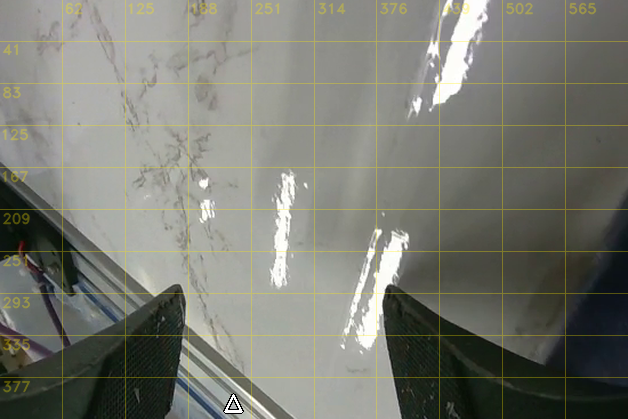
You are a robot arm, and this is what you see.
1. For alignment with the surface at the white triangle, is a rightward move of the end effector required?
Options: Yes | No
No
